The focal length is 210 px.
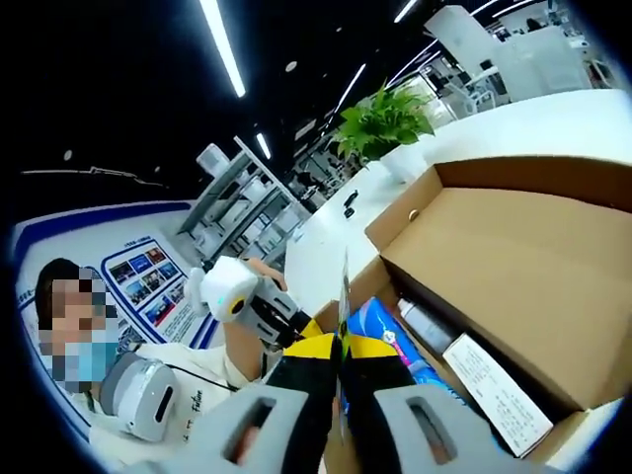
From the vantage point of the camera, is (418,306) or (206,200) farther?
(206,200)

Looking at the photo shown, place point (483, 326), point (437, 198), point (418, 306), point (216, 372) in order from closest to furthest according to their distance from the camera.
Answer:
point (483, 326) → point (418, 306) → point (437, 198) → point (216, 372)

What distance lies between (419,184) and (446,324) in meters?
0.195

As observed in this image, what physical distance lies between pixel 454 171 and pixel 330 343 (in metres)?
0.268

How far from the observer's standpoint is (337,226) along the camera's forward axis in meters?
0.934

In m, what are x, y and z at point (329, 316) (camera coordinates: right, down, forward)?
(-0.005, 0.108, 0.281)

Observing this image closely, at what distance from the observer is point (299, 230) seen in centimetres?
170.1

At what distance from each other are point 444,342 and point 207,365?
0.452 metres

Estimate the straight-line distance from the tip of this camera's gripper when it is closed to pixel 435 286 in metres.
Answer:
0.088

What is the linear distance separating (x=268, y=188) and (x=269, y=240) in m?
0.625

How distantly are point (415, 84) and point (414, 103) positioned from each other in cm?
472.1

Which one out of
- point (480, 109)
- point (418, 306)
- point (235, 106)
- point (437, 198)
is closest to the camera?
point (418, 306)

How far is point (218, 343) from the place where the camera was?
1.551 m

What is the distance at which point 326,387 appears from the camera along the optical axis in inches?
2.37

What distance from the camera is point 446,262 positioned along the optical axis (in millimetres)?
175

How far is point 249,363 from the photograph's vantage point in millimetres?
369

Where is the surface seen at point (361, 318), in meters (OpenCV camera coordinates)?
(0.038, 0.102, 0.257)

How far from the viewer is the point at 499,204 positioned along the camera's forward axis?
0.166 meters

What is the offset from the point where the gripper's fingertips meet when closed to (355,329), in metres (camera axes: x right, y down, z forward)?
(0.017, 0.059, 0.123)

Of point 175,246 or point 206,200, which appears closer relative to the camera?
point 175,246

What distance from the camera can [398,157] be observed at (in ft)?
2.106

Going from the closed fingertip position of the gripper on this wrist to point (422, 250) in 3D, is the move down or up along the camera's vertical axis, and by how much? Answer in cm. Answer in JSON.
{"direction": "up", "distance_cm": 4.4}

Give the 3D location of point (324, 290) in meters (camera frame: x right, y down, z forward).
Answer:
(-0.022, 0.134, 0.544)

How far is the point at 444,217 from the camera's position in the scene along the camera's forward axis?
0.750 ft

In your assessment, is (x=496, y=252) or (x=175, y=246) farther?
(x=175, y=246)

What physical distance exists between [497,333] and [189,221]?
2940mm

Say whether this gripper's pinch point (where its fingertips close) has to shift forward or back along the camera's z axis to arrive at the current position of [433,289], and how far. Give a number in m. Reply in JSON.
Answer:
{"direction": "forward", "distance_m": 0.036}
